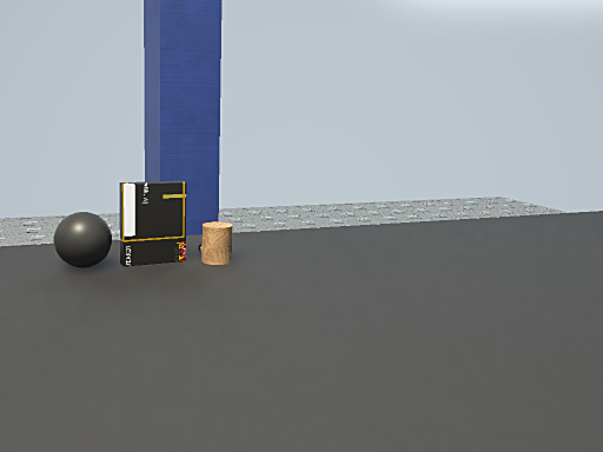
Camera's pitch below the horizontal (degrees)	11
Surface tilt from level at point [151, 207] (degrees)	90
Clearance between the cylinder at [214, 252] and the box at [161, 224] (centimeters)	2.0
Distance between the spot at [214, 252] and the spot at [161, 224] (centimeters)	7.4
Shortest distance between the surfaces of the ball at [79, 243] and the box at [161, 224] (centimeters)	1.0
